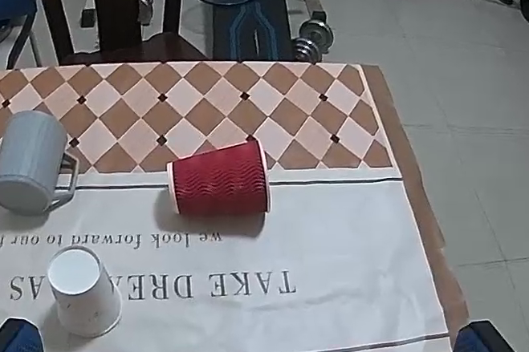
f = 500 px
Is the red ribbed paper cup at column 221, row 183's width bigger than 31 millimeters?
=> Yes.
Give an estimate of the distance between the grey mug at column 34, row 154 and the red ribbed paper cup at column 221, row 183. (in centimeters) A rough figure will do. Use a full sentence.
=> The grey mug at column 34, row 154 and the red ribbed paper cup at column 221, row 183 are 23 centimeters apart.
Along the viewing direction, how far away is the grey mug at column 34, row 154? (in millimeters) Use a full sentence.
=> The estimated depth of the grey mug at column 34, row 154 from the camera is 552 millimeters.
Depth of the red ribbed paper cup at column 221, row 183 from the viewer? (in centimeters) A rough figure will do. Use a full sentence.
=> The red ribbed paper cup at column 221, row 183 has a depth from the camera of 56 centimeters.
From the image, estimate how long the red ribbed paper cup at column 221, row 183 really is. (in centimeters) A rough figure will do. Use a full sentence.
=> The overall length of the red ribbed paper cup at column 221, row 183 works out to 11 centimeters.
